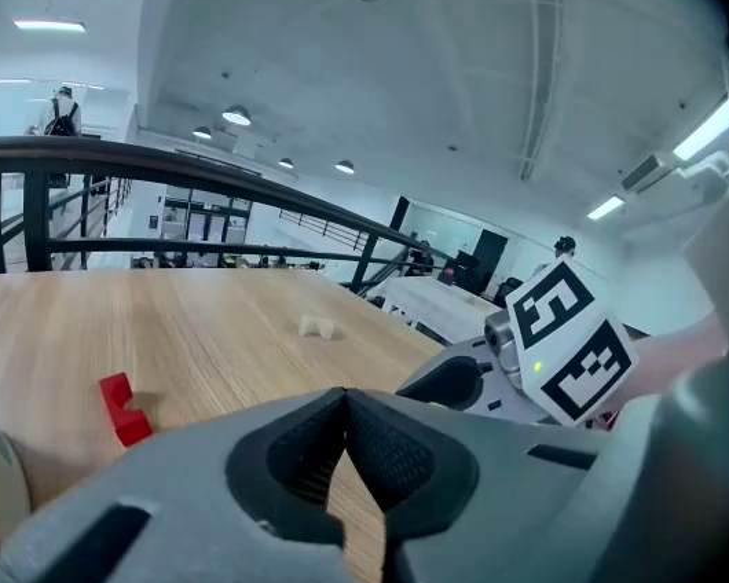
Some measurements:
Q: In this picture, how far from the camera is pixel x=446, y=138 in m?
A: 3.65 m
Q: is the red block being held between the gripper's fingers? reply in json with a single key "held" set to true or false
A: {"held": false}
Q: Which one's nearer, pixel x=323, y=385 or pixel x=277, y=300?
A: Pixel x=323, y=385
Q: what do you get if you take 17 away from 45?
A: 45 minus 17 is 28.
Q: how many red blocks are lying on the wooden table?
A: there's one red block on the table.
Q: Which of pixel x=502, y=204 and pixel x=168, y=281 is at the front, depth-wise?
A: Pixel x=168, y=281
Q: From the camera's point of view, which is nearer: pixel x=420, y=107 or the beige block located at x=318, y=327?
A: The beige block located at x=318, y=327
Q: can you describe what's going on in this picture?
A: a gripper is held over a light wooden table with a couple of small notched blocks on it, and another device with black and white square markers is off to the right. behind the table there's a dark railing, and past that a big white indoor space with ceiling lights and a few people.
